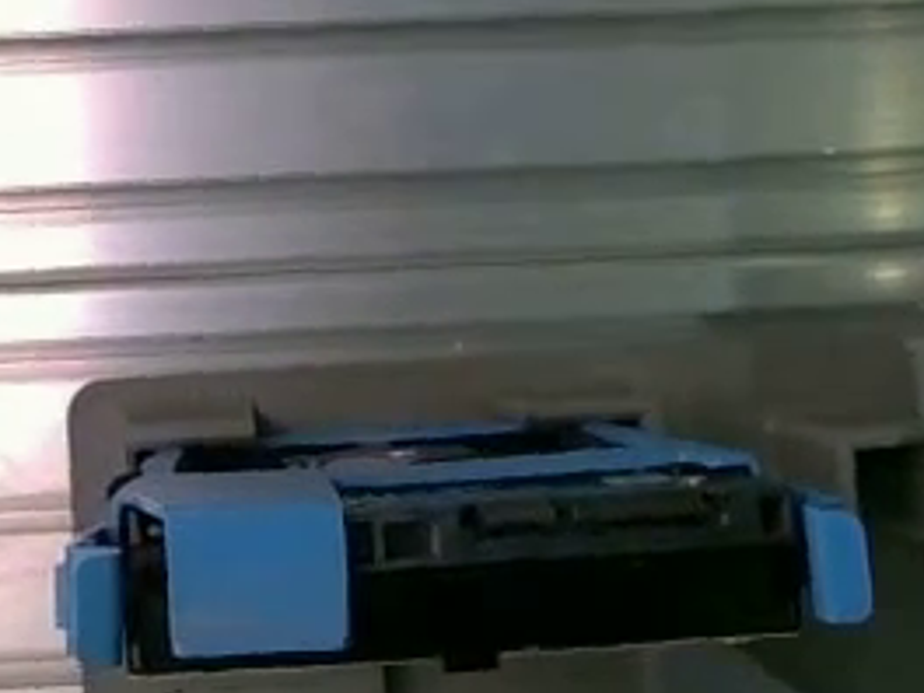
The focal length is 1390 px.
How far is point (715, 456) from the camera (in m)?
0.238
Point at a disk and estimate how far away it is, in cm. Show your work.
Location: (453, 565)
Opposite edges: (65, 569), (862, 524)
Apparent span = √((862 - 65)² + (569 - 524)²) = 798 px
Physical span ≈ 11.3 cm
Distance from the camera = focal length · physical span / apparent span = 1390 · 11.3 / 798 = 19.7 cm
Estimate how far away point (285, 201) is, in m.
0.360
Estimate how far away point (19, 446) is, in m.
0.357
